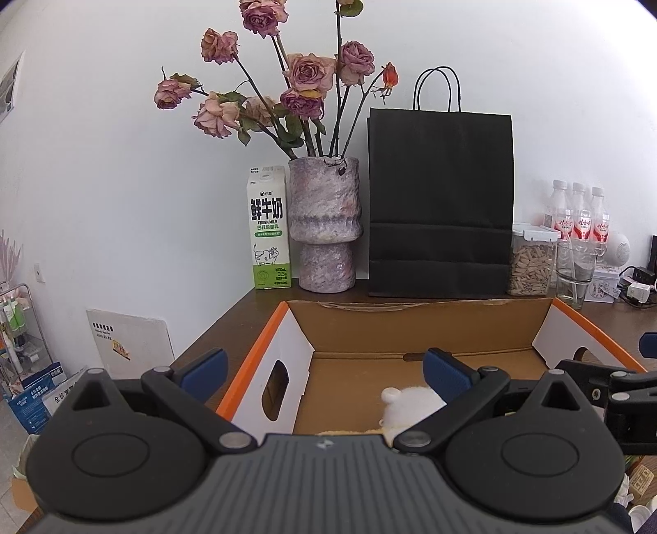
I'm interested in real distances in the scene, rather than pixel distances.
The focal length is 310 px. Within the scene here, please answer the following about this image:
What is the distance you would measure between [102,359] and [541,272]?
1.41 metres

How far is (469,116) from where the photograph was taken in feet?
1.42

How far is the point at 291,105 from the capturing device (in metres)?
0.39

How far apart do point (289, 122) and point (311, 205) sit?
156mm

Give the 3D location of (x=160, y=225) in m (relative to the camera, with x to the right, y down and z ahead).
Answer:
(-0.436, -0.130, 0.716)

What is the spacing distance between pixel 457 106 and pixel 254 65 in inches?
17.49

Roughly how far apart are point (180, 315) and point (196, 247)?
8.44 inches

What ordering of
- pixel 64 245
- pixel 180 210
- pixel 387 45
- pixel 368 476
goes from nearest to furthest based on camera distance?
pixel 368 476 < pixel 387 45 < pixel 180 210 < pixel 64 245

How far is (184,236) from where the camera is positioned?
71.2cm

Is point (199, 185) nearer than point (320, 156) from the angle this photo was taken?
No

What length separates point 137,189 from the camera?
698 mm

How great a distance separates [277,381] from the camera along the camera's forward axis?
246 millimetres

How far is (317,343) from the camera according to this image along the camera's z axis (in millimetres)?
348

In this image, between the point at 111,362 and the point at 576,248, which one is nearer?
the point at 576,248

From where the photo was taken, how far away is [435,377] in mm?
125

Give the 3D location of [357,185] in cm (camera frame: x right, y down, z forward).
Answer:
(5.4, -15.8, 52.8)

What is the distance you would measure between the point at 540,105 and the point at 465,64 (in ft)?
0.62

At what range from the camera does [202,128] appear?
403 mm

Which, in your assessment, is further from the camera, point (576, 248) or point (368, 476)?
point (576, 248)

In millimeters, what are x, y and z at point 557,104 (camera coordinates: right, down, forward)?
(515, -379, 455)

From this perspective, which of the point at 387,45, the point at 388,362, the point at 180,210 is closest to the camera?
the point at 388,362

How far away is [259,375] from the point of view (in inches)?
8.78

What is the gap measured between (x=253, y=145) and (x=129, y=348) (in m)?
0.78
